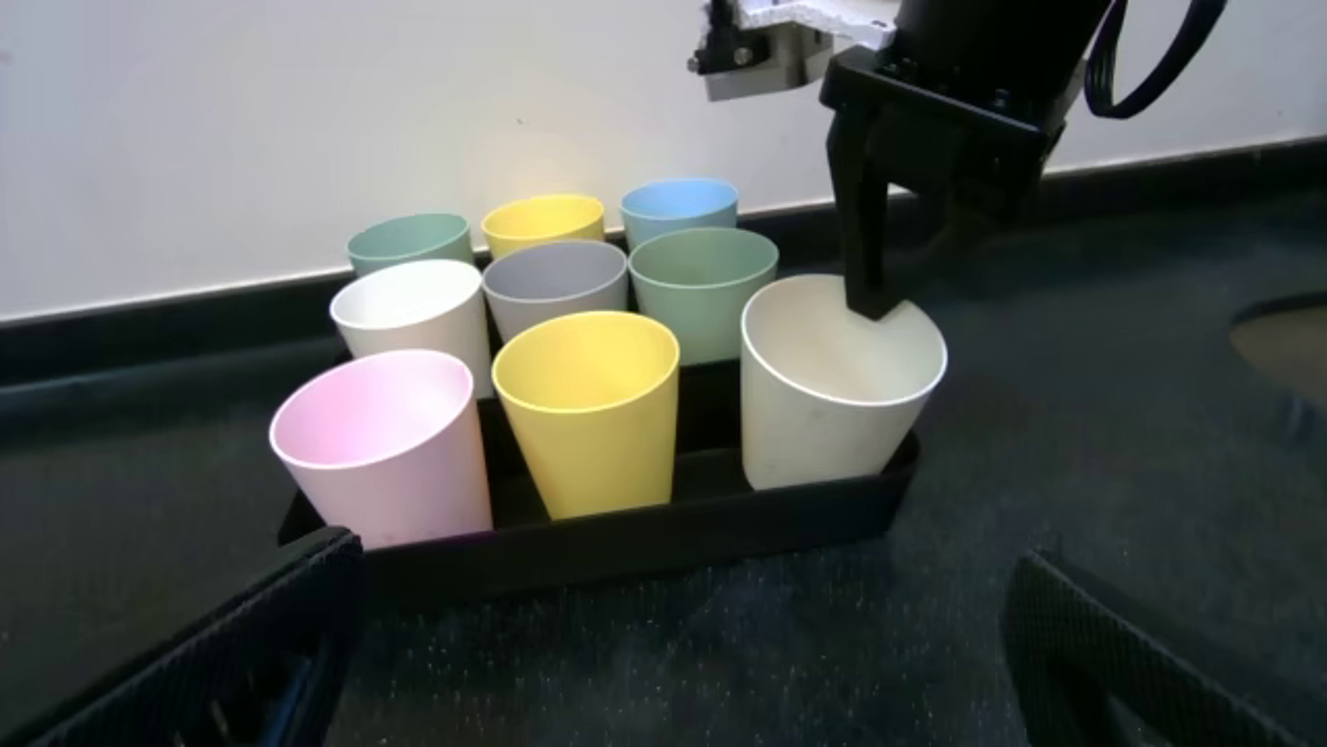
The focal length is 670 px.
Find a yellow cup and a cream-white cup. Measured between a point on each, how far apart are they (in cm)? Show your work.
Yellow cup: pixel (587, 366), depth ≈ 30.6 cm
Cream-white cup: pixel (421, 287), depth ≈ 37.8 cm
Offset in the image plane ≈ 11.0 cm
Depth offset = 37.8 − 30.6 = 7.2 cm
Total distance = √(offset in the image plane² + depth offset²) = √(11.0² + 7.2²) = 13.1 cm
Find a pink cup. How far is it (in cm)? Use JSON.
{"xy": [376, 428], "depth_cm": 29.0}
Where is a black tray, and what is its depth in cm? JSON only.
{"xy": [726, 521], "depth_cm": 27.8}
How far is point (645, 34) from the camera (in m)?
0.462
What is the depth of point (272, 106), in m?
0.448
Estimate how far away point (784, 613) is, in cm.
27.0
